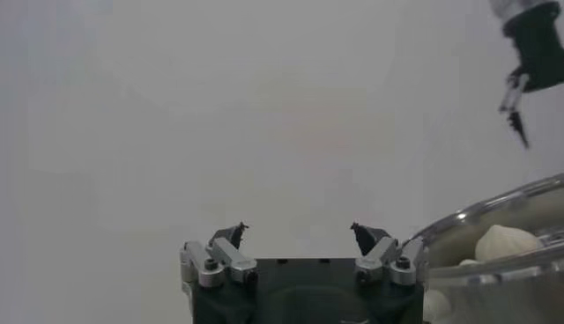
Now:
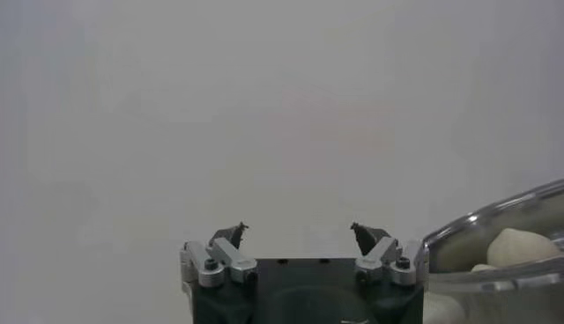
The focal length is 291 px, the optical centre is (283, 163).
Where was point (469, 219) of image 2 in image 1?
[458, 217]
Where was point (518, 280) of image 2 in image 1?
[502, 273]
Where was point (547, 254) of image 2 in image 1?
[532, 248]
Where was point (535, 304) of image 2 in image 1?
[517, 296]
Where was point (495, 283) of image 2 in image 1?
[481, 277]
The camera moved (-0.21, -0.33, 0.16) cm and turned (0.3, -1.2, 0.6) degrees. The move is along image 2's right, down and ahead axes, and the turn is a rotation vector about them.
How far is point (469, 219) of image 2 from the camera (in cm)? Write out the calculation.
Same point in image 1: (458, 217)
Lens distortion: small
Without the rotation = (458, 217) rotated by (-0.3, 1.2, -0.6) degrees = (467, 217)
Disparity in x = 467 − 469 = -2 px, too small to triangulate
Depth ≈ 42.8 cm
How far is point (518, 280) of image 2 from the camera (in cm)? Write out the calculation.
Same point in image 1: (502, 273)
Lens distortion: small
Without the rotation = (502, 273) rotated by (-0.3, 1.2, -0.6) degrees = (513, 274)
Disparity in y = 274 − 280 = -6 px, too small to triangulate
Depth ≈ 21.6 cm
